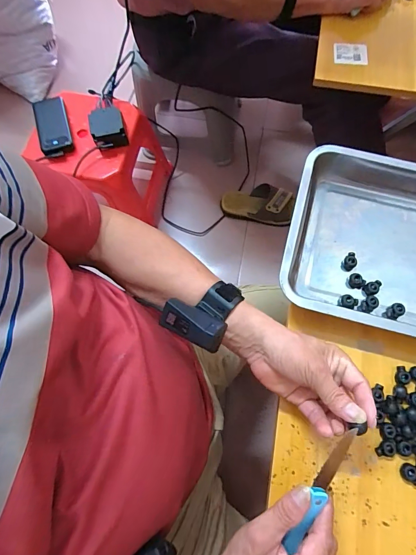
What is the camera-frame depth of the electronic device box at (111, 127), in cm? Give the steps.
Opposite edges: (101, 107), (111, 148)
Actual size across the line of sight ≈ 10.1 cm
Size in pixels = sqrt((111 - 101)^2 + (148 - 107)^2) = 42 px
Focal length ≈ 330 px
Distance from the camera = focal length * actual size / size in pixels = 330 * 10.1 / 42 = 79.4 cm
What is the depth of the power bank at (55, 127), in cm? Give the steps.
Opposite edges: (46, 98), (59, 157)
Actual size across the line of sight ≈ 14.1 cm
Size in pixels = sqrt((59 - 46)^2 + (157 - 98)^2) = 60 px
Distance from the camera = focal length * actual size / size in pixels = 330 * 14.1 / 60 = 77.5 cm
